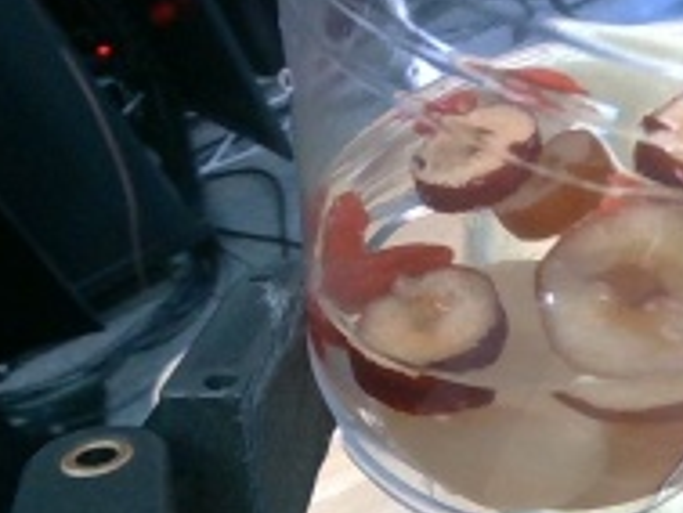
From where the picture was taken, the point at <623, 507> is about 8 centimeters away.
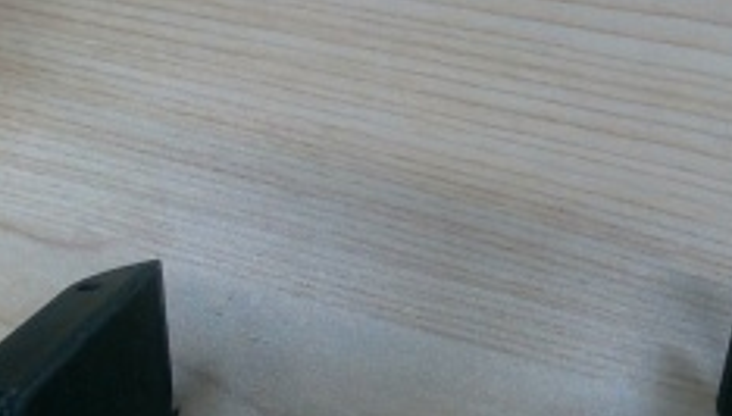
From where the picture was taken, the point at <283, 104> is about 13 centimeters away.
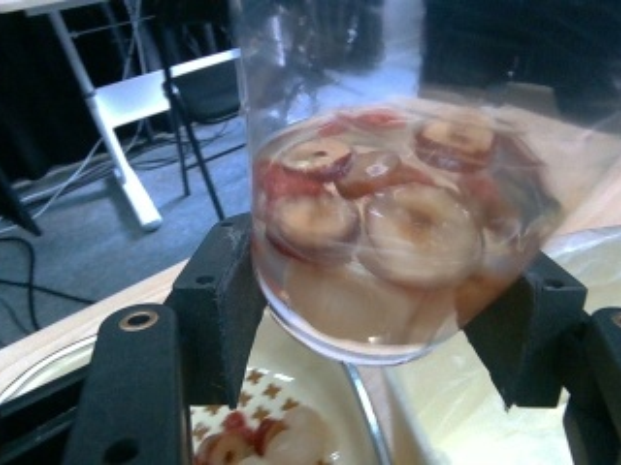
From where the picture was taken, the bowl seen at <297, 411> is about 16 centimeters away.
